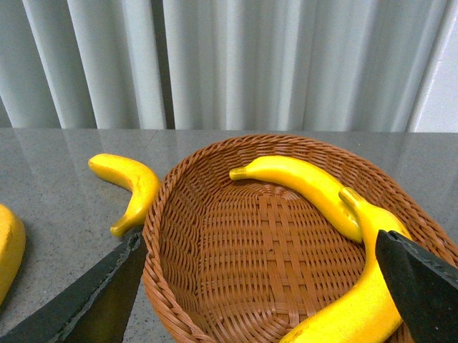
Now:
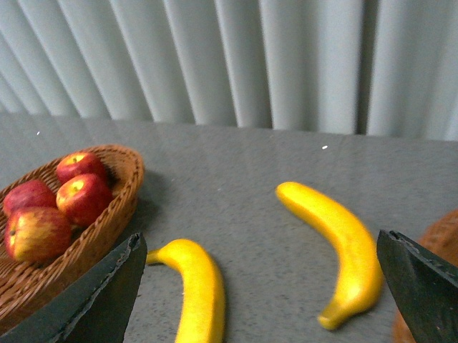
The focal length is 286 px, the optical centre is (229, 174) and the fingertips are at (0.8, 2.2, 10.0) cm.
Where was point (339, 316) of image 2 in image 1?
[126, 224]
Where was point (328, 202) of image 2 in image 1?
[128, 160]
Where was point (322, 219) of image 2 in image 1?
[121, 171]
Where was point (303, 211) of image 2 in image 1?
[108, 171]
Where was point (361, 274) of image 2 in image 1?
[143, 195]
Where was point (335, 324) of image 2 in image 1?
[121, 229]
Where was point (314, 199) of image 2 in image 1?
[117, 161]
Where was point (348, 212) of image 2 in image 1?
[141, 163]
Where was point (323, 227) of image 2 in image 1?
[122, 178]
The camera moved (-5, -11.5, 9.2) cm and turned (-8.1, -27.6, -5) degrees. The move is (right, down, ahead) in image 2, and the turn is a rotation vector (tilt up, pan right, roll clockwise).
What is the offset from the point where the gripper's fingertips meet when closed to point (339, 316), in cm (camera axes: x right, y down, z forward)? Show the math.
Same point in image 1: (126, 224)
Lens distortion: small
With the camera's turn undone = (126, 224) rotated by (8.1, 27.6, 5) degrees = (267, 178)
Parallax in y = 178 - 316 = -138 px
Pixels from centre = 178 - 174 = 4 px
Depth = (focal length * move down - pixels from centre * move ahead) / parallax = (286 * (-11.5) - 4 * 9.2) / (-138) = (-3289 - 36.8) / (-138) = -3325.8 / (-138) = 24.1 cm
Right of the camera: about 9.4 cm
Down from the camera: about 12.1 cm
Offset = (right, down, depth) - fingertips = (9.4, 12.1, 24.1) - (0.8, 2.2, 10.0) = (8.6, 9.9, 14.1) cm
Between the fingers? no
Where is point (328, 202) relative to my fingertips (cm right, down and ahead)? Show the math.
Same point in image 1: (128, 160)
Lens distortion: small
With the camera's turn undone = (128, 160) rotated by (8.1, 27.6, 5) degrees = (273, 117)
Parallax in y = 117 - 202 = -85 px
Pixels from centre = 117 - 174 = -57 px
Depth = (focal length * move down - pixels from centre * move ahead) / parallax = (286 * (-11.5) - (-57) * 9.2) / (-85) = (-3289 - (-524.4)) / (-85) = -2764.6 / (-85) = 32.5 cm
Right of the camera = (x - centre x) * depth / focal length = (328 - 229) * 32.5 / 286 = 11.2 cm
Down from the camera = (y - centre y) * depth / focal length = (202 - 174) * 32.5 / 286 = 3.2 cm
Offset = (right, down, depth) - fingertips = (11.2, 3.2, 32.5) - (0.8, 2.2, 10.0) = (10.4, 1.0, 22.5) cm
Between the fingers? no
